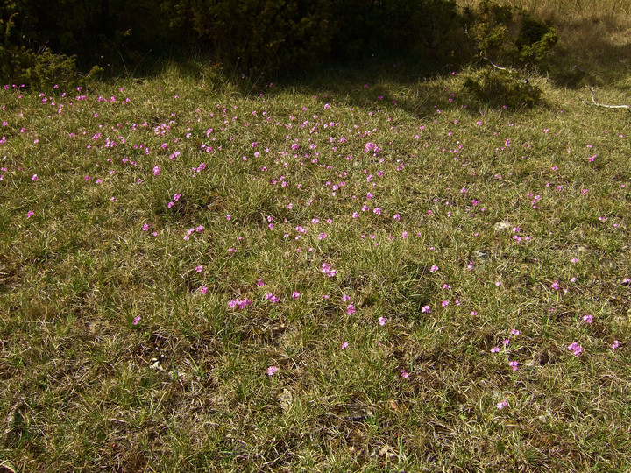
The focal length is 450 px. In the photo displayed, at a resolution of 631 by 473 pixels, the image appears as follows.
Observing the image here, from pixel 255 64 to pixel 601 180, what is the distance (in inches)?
165

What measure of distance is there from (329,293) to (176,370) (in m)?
0.98

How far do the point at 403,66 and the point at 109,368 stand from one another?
6022mm

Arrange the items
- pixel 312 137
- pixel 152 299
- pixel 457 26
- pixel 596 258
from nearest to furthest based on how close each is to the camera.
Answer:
1. pixel 152 299
2. pixel 596 258
3. pixel 312 137
4. pixel 457 26

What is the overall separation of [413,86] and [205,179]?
3.60 meters

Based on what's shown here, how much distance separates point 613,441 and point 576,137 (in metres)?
3.76

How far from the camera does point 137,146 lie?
4195 millimetres

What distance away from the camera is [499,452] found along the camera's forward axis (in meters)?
2.03

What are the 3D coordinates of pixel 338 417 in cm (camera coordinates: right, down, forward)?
(11, 87, 217)

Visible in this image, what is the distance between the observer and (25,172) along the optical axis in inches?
150

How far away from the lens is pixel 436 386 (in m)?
2.32

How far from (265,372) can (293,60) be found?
462 centimetres

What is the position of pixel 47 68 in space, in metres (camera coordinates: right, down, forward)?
(-3.16, -1.98, 5.32)

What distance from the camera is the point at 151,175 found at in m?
3.75

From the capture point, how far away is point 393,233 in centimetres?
335

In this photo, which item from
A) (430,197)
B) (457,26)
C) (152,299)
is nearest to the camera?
(152,299)

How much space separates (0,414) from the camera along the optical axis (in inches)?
82.1

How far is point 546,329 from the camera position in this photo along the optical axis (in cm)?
259

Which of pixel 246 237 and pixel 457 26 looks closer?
pixel 246 237

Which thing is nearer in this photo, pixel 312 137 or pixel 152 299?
pixel 152 299

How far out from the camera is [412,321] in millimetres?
2627

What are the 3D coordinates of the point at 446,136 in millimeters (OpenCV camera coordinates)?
(1400, -1072, 4828)

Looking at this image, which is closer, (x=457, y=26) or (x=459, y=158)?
(x=459, y=158)
